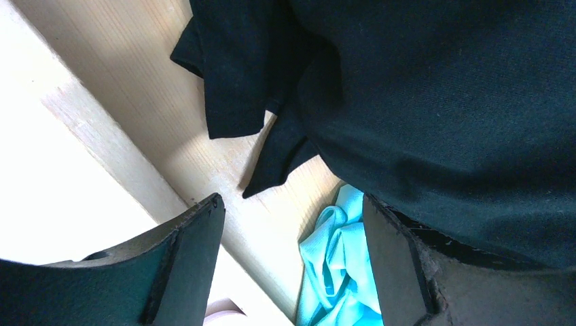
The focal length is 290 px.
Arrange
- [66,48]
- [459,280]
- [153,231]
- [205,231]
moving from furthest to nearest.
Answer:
[66,48]
[205,231]
[153,231]
[459,280]

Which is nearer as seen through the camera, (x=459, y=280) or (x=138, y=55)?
(x=459, y=280)

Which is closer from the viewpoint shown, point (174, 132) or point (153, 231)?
point (153, 231)

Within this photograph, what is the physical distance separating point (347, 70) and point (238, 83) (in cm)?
8.2

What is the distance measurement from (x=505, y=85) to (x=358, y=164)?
0.276 feet

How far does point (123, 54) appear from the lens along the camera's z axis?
0.160 meters

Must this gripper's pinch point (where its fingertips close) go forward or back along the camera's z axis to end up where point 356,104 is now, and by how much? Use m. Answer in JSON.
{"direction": "back", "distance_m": 0.028}

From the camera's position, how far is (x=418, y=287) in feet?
0.279

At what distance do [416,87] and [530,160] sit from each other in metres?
0.048

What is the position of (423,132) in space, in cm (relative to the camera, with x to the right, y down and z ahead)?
(5.1, -1.2, 11.5)

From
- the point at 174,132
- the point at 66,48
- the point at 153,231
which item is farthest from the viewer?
the point at 174,132

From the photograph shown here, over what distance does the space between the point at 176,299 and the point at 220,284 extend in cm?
8.2

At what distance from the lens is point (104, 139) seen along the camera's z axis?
12.1 centimetres

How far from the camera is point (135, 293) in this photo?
0.208 ft

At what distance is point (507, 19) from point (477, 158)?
0.051 m

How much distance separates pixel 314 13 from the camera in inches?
5.89

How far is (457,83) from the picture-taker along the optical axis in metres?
0.097

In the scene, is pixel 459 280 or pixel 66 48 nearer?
pixel 459 280

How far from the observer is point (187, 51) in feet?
0.550

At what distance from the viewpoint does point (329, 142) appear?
17.1cm

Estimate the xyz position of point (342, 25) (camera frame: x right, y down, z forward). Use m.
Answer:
(0.021, -0.058, 0.123)

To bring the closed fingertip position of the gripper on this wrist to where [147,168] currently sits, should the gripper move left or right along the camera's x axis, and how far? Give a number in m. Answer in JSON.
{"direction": "left", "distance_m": 0.066}

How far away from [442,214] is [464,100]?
0.075 m

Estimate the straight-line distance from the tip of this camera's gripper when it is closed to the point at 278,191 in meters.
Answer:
0.091

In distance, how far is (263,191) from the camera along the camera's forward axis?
0.231 m

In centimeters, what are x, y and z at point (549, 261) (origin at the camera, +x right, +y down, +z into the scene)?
(11.9, 4.6, 13.4)

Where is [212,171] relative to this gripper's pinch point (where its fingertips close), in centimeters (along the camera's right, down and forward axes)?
(-5.5, -1.3, 5.2)
